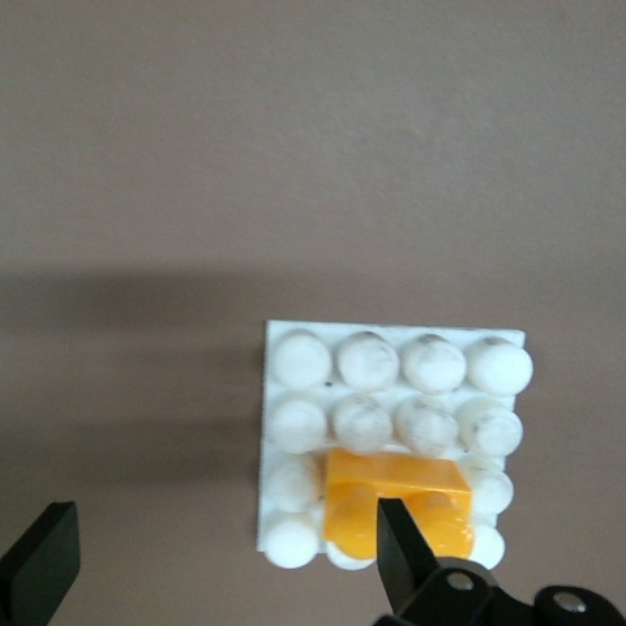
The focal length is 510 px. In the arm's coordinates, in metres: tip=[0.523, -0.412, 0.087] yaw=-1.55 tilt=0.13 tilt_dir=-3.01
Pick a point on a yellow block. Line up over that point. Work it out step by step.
Yellow block: at (436, 494)
Where the gripper would land: (239, 397)
Error right in the image ≈ 0.087 m
Error up in the image ≈ -0.030 m
Image right, in the arm's axes = (cos(yaw), sin(yaw)) = (cos(-1.55), sin(-1.55)) = (0.021, -1.000)
Image up, in the arm's axes = (-sin(yaw), cos(yaw)) = (1.000, 0.021)
Move = error right · image right + error up · image up = 0.087 · (0.021, -1.000) + (-0.030) · (1.000, 0.021) = (-0.028, -0.088) m
New position = tip + move = (0.523, -0.412) + (-0.028, -0.088) = (0.495, -0.500) m
Distance to move = √((-0.028)² + (-0.088)²) = 0.092 m
Lined up before the move (within 0.02 m)? 0.092 ≥ 0.02, so no
